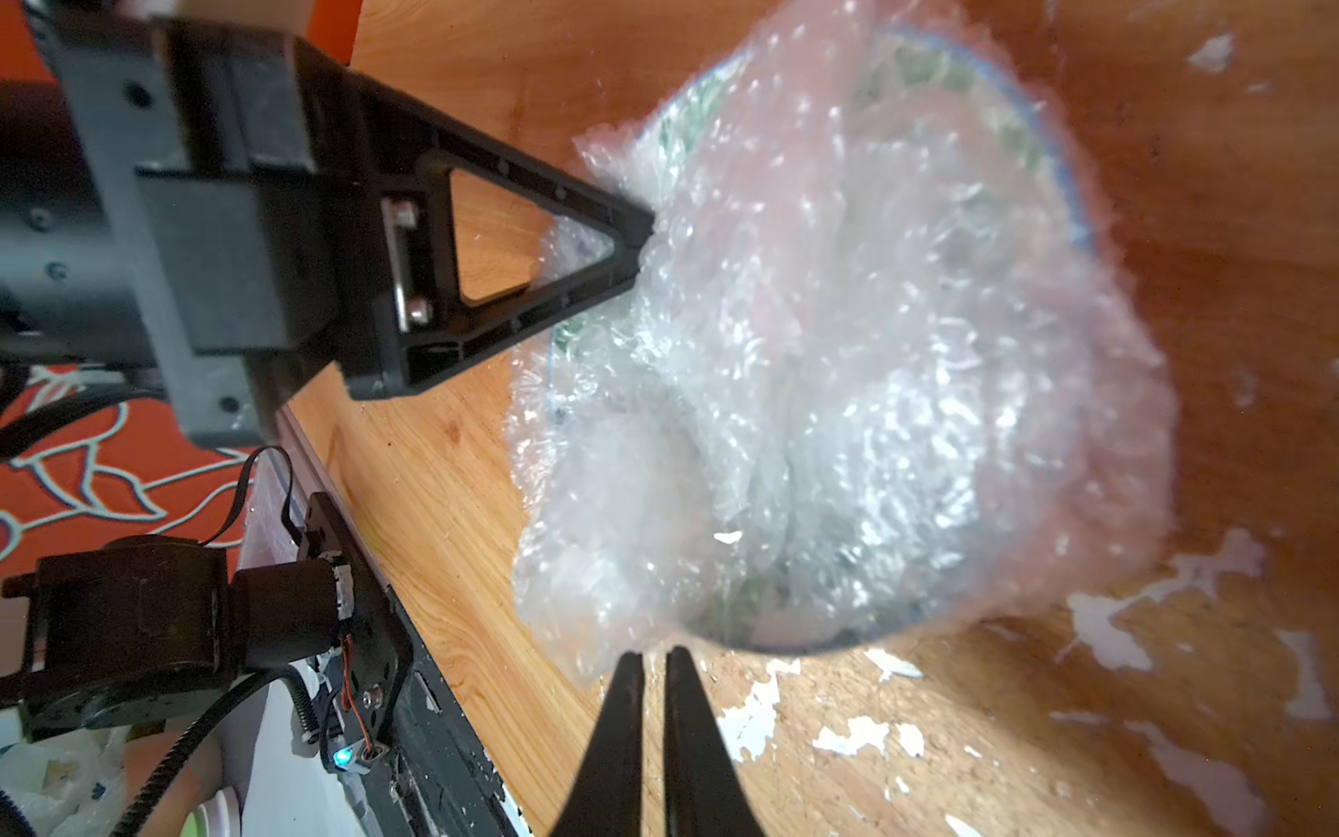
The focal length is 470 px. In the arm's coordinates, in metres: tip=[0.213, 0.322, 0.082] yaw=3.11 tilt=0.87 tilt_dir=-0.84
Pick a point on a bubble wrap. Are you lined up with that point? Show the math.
Bubble wrap: at (835, 364)
Where the gripper would land if lowered vertically: (795, 609)
Offset right in the image ≈ 0.036 m
Offset up in the image ≈ 0.056 m
Image right, in the arm's axes = (cos(yaw), sin(yaw)) = (cos(3.11), sin(3.11)) = (-1.000, 0.032)
Image up, in the arm's axes = (-sin(yaw), cos(yaw)) = (-0.032, -1.000)
Move = offset right · image right + offset up · image up = 0.036 · (-1.000, 0.032) + 0.056 · (-0.032, -1.000) = (-0.038, -0.055) m
Target = tip + move = (0.213, 0.322) + (-0.038, -0.055) = (0.175, 0.267) m
Length of the move = √((-0.038)² + (-0.055)²) = 0.067 m
Lined up (within 0.02 m)? 0.067 ≥ 0.02, so no
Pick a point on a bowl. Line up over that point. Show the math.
Bowl: at (936, 68)
Where the gripper would land if lowered vertically: (795, 609)
Offset right in the image ≈ 0.054 m
Offset up in the image ≈ 0.099 m
Image right, in the arm's axes = (cos(yaw), sin(yaw)) = (cos(3.11), sin(3.11)) = (-1.000, 0.032)
Image up, in the arm's axes = (-sin(yaw), cos(yaw)) = (-0.032, -1.000)
Move = offset right · image right + offset up · image up = 0.054 · (-1.000, 0.032) + 0.099 · (-0.032, -1.000) = (-0.057, -0.097) m
Target = tip + move = (0.213, 0.322) + (-0.057, -0.097) = (0.156, 0.225) m
Length of the move = √((-0.057)² + (-0.097)²) = 0.113 m
Already lined up (within 0.02 m)? 0.113 ≥ 0.02, so no
